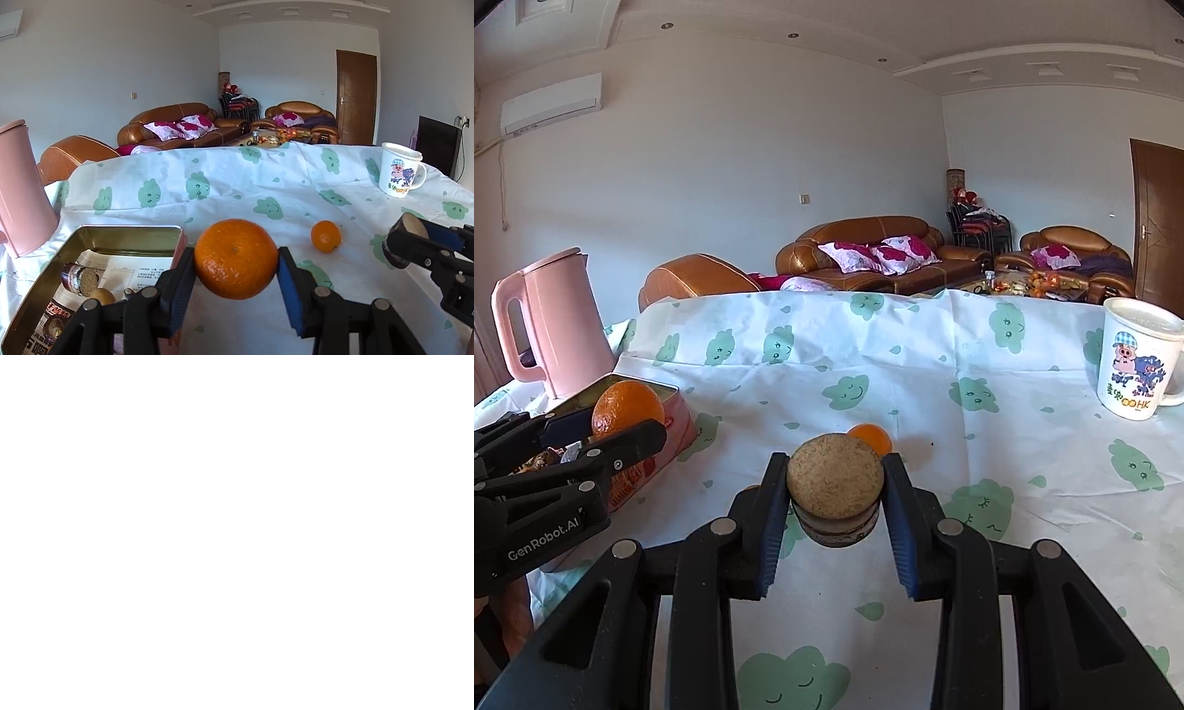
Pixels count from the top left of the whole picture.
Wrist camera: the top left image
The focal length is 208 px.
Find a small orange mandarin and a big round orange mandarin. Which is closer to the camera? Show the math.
Small orange mandarin: at (326, 236), depth ≈ 21.9 cm
Big round orange mandarin: at (236, 259), depth ≈ 9.7 cm
Depths: 9.7 < 21.9
Answer: big round orange mandarin
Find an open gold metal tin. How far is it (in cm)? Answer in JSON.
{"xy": [130, 236], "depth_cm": 21.5}
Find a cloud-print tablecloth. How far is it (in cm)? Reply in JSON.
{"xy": [276, 178], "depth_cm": 39.2}
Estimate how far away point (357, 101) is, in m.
3.401
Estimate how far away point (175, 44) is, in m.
2.738
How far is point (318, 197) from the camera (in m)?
0.340
